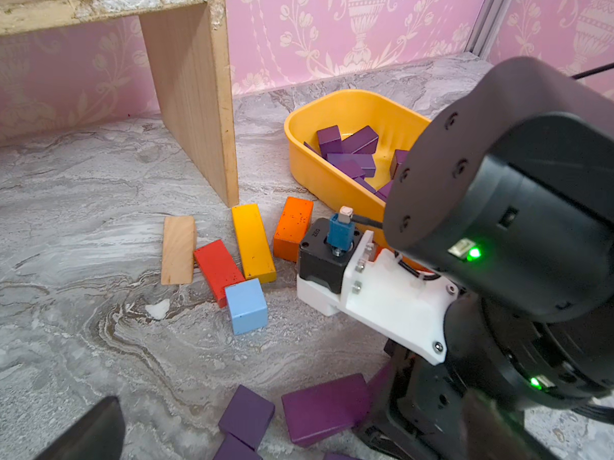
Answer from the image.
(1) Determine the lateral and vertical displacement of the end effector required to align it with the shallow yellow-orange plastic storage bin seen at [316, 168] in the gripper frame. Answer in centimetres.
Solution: right 2.5, down 3.9
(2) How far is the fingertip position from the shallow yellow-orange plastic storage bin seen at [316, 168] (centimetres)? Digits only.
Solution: 29.5
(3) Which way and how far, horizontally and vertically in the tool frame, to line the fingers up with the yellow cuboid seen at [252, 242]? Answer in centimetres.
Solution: left 4.1, down 9.3
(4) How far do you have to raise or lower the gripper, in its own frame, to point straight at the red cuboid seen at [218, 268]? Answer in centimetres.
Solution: down 10.2
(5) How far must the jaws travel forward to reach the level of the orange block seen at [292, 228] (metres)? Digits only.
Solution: 0.238
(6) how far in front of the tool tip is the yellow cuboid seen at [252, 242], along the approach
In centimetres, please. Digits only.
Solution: 23.6
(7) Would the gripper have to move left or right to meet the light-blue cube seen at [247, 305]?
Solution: left
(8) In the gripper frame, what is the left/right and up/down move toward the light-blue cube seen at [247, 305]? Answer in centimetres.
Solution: left 3.9, down 10.4
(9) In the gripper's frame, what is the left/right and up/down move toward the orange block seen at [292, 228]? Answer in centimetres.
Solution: left 0.1, down 7.9
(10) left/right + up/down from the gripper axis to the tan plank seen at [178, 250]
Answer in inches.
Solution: left 4.4, down 3.7
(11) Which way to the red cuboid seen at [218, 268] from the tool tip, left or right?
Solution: left
